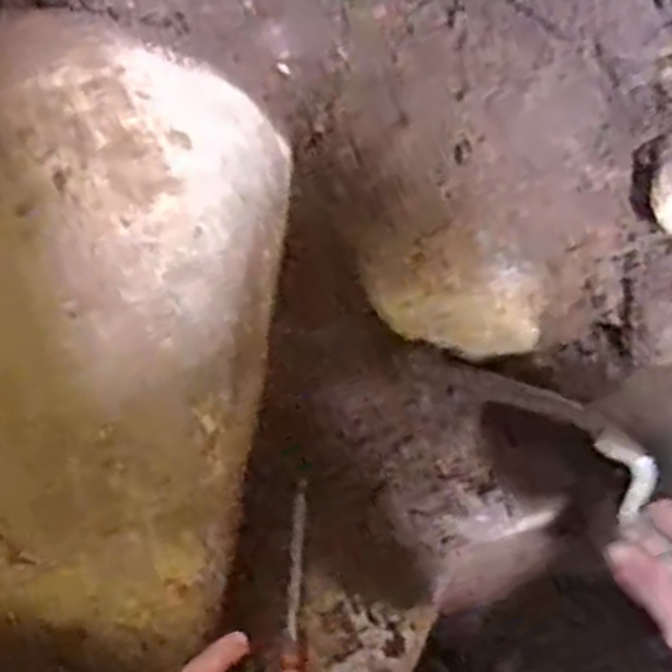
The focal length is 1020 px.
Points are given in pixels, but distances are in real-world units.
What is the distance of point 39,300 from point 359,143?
0.214m

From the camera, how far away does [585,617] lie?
2.205 feet

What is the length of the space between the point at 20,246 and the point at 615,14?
338 millimetres

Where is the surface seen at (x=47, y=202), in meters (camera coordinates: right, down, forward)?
(-0.127, -0.058, 0.451)

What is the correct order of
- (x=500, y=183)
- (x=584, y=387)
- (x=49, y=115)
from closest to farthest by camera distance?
1. (x=49, y=115)
2. (x=500, y=183)
3. (x=584, y=387)

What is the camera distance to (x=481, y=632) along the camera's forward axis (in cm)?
67.3

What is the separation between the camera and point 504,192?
0.558m

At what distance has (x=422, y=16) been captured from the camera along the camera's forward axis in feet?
1.967

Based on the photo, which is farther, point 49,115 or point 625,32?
point 625,32

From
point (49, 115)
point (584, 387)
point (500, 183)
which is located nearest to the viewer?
point (49, 115)

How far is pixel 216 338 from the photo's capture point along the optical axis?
18.54 inches

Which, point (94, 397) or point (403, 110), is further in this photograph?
point (403, 110)

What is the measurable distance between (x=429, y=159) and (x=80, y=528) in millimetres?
268

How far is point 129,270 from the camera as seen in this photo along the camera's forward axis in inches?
17.81

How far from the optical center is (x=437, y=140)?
1.856 ft

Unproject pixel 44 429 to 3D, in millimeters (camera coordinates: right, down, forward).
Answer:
(-137, 44, 471)

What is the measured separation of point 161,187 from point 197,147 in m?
0.028

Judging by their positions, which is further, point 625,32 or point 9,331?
point 625,32

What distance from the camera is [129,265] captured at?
17.78 inches

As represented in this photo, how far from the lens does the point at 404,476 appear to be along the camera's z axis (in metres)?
0.627

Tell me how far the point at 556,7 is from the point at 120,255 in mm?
281

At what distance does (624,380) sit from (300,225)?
22.0cm

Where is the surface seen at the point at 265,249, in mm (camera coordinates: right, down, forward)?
(-36, -43, 520)
